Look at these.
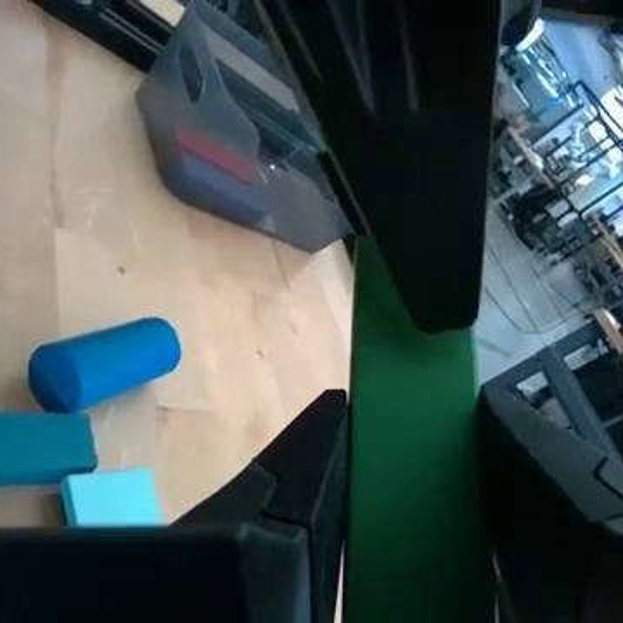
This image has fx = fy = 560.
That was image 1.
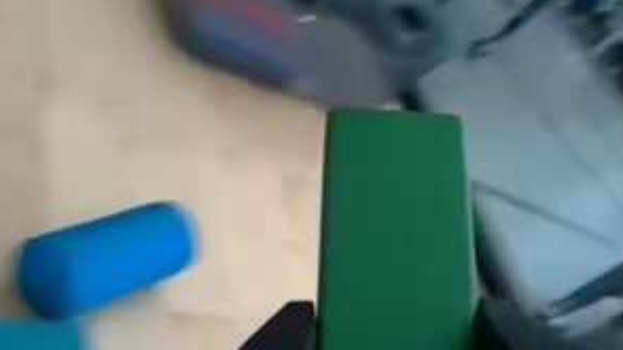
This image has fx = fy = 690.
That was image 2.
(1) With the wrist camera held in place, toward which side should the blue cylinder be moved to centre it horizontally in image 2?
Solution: right
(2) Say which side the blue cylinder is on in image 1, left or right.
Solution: left
